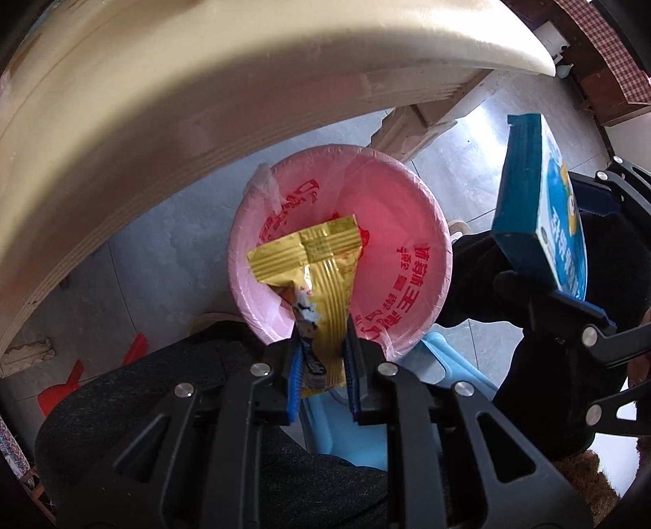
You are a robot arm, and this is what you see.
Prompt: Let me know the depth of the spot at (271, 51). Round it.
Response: Approximately 0.07 meters

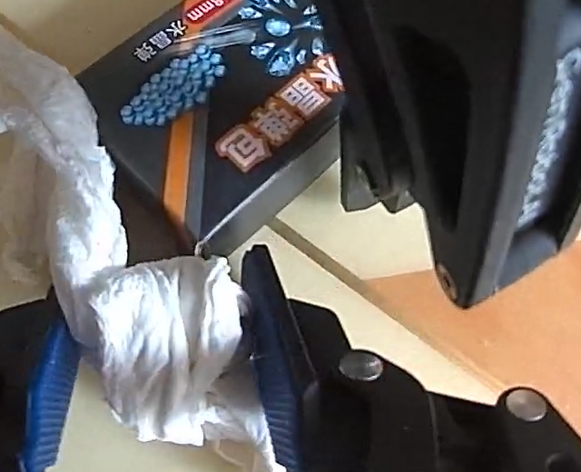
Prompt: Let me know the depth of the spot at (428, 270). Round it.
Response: Approximately 0.14 meters

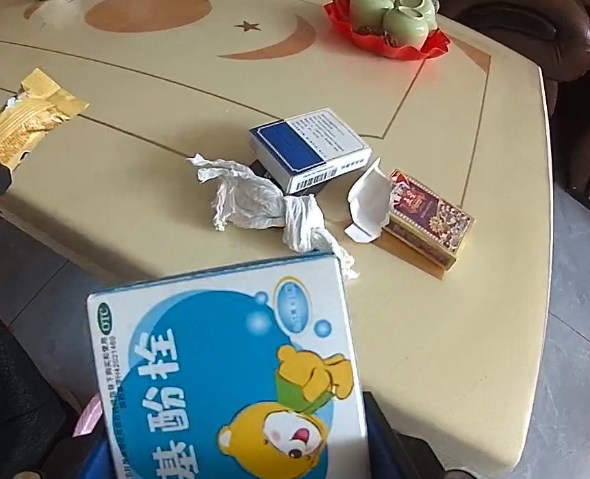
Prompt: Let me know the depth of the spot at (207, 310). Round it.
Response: Approximately 0.09 meters

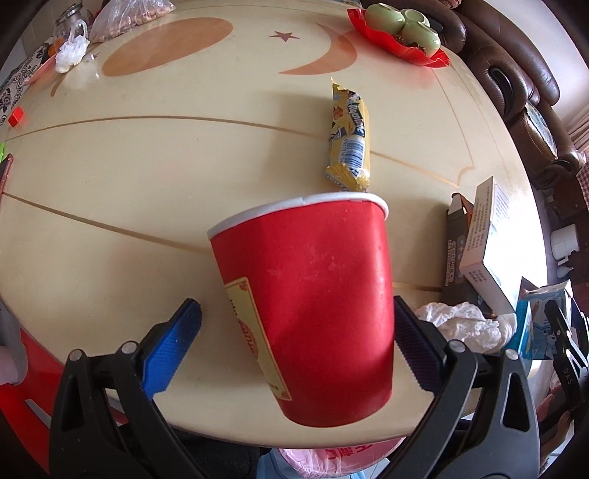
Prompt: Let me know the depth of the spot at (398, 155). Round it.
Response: Approximately 0.17 meters

